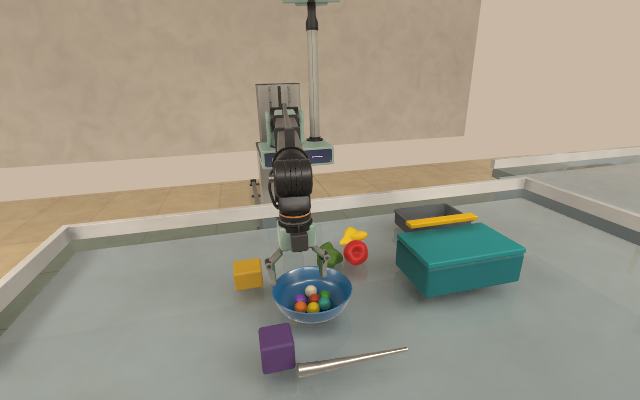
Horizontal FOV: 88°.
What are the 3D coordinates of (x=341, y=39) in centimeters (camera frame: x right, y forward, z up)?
(38.2, 591.0, 285.2)

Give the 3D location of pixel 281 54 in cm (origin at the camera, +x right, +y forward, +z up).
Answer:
(-66.6, 575.4, 251.8)

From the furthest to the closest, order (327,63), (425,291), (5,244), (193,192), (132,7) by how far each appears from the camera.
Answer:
(327,63) → (132,7) → (193,192) → (5,244) → (425,291)

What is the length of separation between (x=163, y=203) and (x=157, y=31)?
322.1 centimetres

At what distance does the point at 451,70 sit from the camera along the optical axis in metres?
6.60

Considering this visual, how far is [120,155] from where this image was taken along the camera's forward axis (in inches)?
223.16

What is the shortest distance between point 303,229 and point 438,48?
6.87 metres

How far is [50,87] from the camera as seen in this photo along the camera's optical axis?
5.12 m

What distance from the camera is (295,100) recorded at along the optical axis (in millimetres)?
1742

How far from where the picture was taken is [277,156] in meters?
0.71

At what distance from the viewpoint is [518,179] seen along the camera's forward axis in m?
1.49

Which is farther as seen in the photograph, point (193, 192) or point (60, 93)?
point (60, 93)

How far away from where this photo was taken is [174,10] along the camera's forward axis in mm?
5174

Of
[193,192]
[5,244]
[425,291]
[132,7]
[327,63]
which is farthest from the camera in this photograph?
[327,63]

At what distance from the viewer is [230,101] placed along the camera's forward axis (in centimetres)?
580.6

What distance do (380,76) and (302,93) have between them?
1.54 metres

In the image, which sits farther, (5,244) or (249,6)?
(249,6)

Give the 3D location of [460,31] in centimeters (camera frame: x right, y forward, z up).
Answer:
(269.7, 638.5, 323.5)

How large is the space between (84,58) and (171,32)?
1360 millimetres

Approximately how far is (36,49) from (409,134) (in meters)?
6.40

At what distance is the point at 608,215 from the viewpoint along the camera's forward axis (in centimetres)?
116.8

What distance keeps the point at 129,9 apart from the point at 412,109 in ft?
16.83

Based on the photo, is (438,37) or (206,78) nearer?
(206,78)
